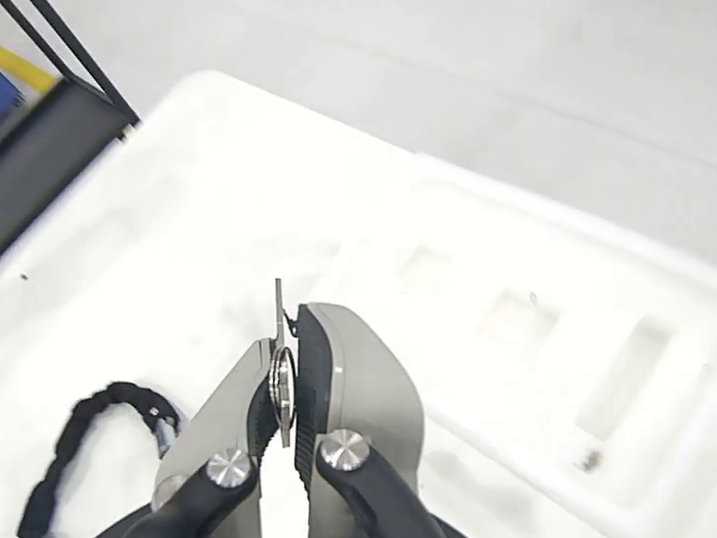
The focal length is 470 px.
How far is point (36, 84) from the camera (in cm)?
201.2
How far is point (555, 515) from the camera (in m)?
0.34
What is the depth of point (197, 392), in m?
0.47
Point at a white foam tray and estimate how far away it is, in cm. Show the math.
Location: (574, 347)
Opposite edges: (369, 239), (713, 427)
Size in pixels = √((713 − 369)² + (427 − 239)²) = 392 px
Real size ≈ 29.9 cm
Depth = focal length × real size / size in pixels = 470 × 29.9 / 392 = 35.8 cm
